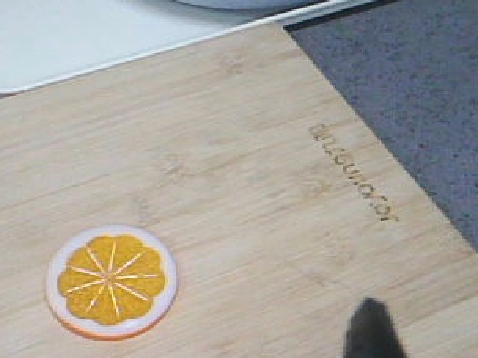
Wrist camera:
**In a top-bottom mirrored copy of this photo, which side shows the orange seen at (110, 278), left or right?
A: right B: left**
B

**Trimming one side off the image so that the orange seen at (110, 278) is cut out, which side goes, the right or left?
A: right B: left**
B

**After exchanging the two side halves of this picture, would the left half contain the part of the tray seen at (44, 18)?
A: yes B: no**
B

